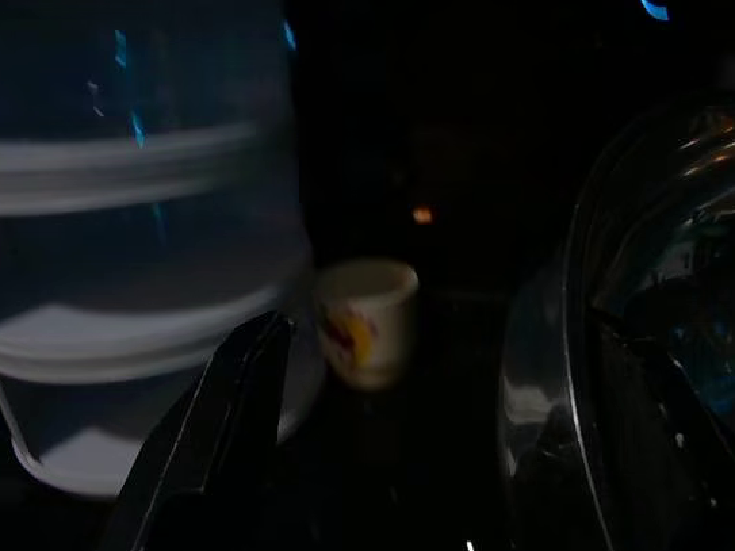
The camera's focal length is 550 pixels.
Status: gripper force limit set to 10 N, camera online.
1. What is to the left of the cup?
Clear stacked containers with pale rims
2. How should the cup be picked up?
Grip it gently by its sides and keep it upright, without bumping the things on either side.
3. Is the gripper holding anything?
No, the gripper's jaws are open and it doesn't appear to be holding anything.
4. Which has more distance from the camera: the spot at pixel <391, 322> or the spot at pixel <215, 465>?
spot at pixel <391, 322>
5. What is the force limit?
10 N
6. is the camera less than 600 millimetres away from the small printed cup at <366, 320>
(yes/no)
Yes
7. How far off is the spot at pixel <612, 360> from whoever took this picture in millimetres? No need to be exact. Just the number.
84
